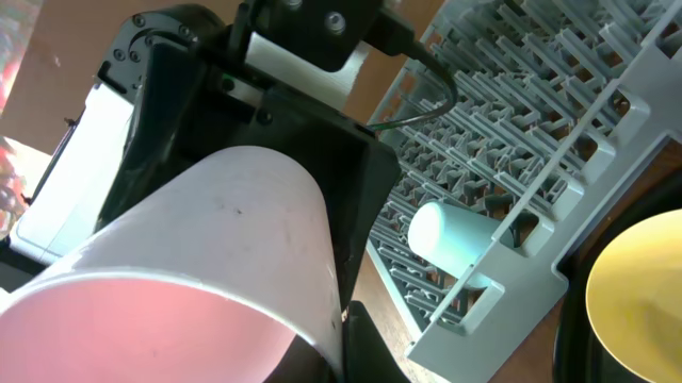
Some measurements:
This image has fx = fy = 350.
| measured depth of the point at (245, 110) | 16 centimeters |
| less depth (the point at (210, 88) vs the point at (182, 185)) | The point at (182, 185) |
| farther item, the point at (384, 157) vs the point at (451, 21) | The point at (451, 21) |
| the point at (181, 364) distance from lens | 10 centimeters |
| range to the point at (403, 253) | 54 centimeters |
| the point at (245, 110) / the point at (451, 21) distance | 65 centimeters |
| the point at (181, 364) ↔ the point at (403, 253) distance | 46 centimeters |
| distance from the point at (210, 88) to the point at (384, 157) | 8 centimeters |
